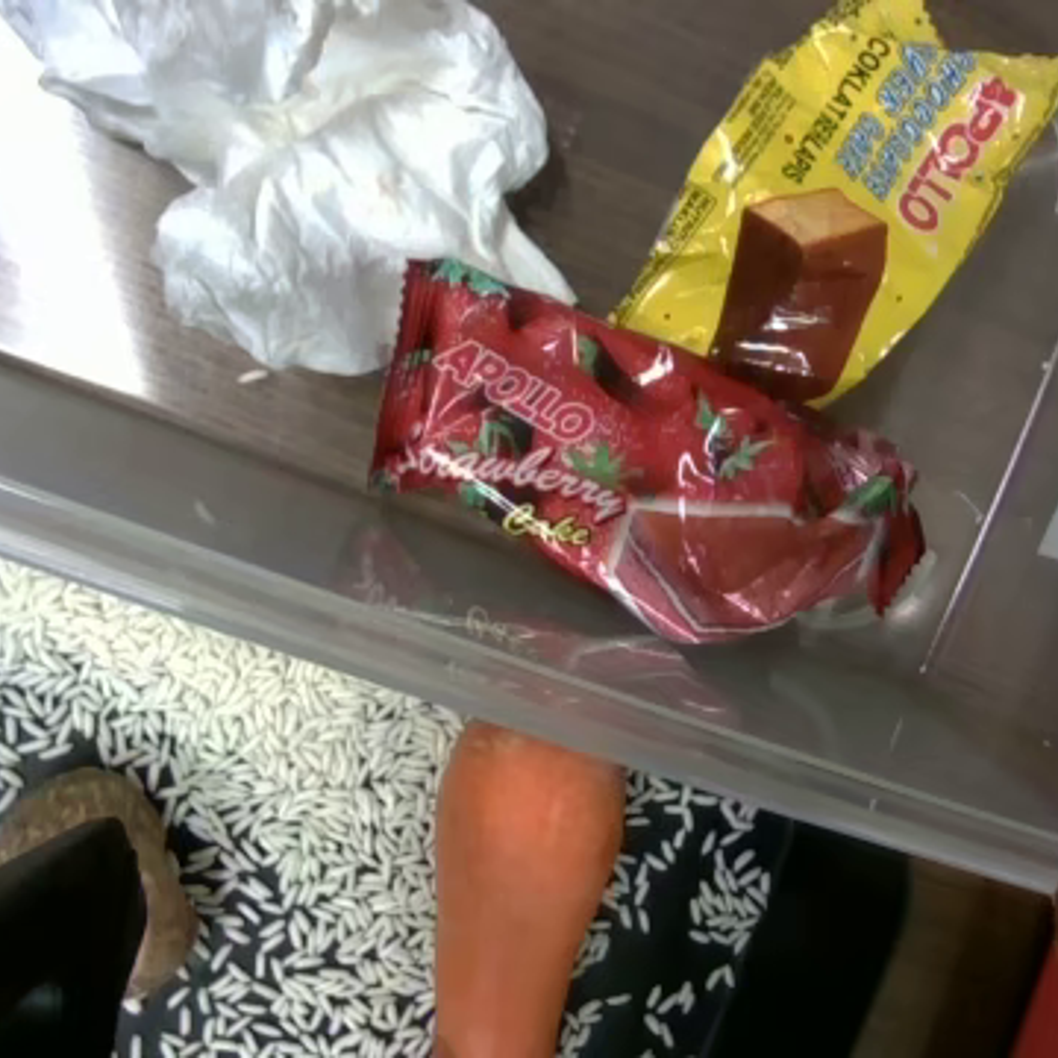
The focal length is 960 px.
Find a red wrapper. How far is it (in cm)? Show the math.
Location: (715, 504)
Endpoints: (393, 367), (894, 592)
Size in pixels = √((894 − 393)² + (592 − 367)²) = 549 px
Real size ≈ 10.7 cm
Distance from the camera = focal length × real size ÷ size in pixels = 960 × 10.7 ÷ 549 = 18.7 cm
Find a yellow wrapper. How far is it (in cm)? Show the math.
Location: (880, 130)
Endpoints: (732, 109), (959, 262)
Size in pixels = √((959 − 732)² + (262 − 109)²) = 274 px
Real size ≈ 5.3 cm
Distance from the camera = focal length × real size ÷ size in pixels = 960 × 5.3 ÷ 274 = 18.6 cm
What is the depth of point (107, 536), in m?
0.12
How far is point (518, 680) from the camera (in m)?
0.14
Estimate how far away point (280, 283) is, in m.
0.16
